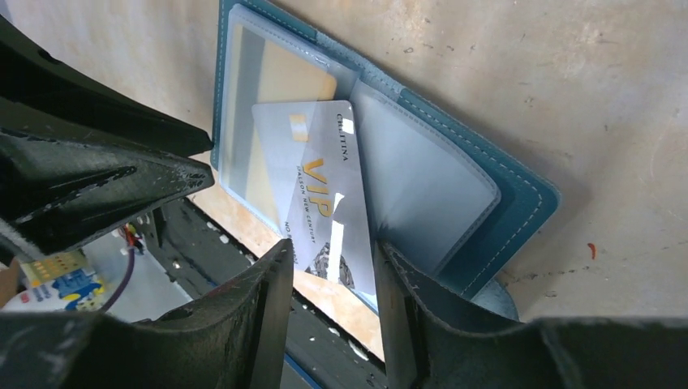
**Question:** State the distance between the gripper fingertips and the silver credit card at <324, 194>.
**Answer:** 2.2 cm

